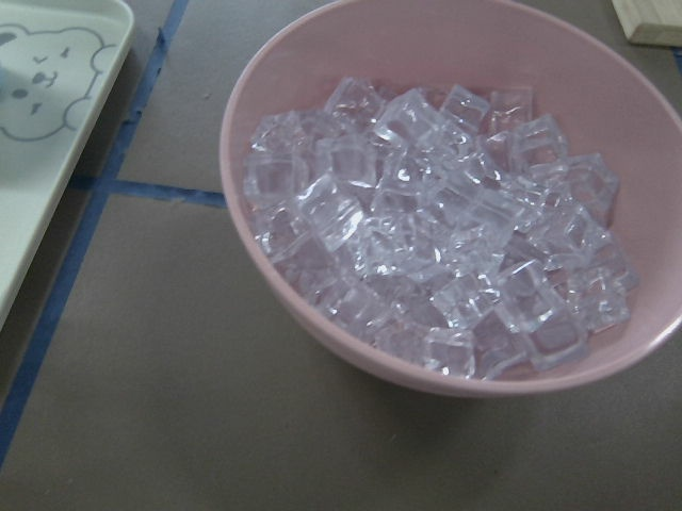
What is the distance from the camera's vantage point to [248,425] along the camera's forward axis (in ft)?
0.771

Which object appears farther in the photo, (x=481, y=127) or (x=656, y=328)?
(x=481, y=127)

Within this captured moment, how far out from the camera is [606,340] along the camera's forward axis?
200 millimetres

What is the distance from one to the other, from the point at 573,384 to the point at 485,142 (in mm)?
144

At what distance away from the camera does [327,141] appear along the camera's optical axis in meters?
0.243

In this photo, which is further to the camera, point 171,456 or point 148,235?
point 148,235

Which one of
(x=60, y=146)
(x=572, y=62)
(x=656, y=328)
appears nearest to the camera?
(x=656, y=328)

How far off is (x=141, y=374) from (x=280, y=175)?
0.120 meters

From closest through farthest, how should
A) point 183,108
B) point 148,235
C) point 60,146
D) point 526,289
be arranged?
point 526,289
point 148,235
point 60,146
point 183,108

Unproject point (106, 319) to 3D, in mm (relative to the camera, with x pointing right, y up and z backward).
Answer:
(-121, -32, -255)

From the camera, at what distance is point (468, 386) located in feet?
0.533

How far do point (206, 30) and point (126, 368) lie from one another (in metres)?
0.264

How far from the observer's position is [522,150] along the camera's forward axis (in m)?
0.257

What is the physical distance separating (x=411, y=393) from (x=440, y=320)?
62 mm

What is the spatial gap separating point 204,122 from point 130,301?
133 millimetres

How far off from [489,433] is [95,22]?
38.6cm

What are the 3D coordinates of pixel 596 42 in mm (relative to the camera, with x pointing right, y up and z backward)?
(121, 103, -235)

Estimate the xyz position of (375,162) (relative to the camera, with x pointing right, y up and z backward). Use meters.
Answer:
(0.017, 0.048, -0.245)

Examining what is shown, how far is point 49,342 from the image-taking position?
24.7cm

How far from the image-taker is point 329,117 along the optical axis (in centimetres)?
25.5

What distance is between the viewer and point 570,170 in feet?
0.803

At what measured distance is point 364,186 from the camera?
0.238 meters

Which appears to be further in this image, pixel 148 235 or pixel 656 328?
pixel 148 235
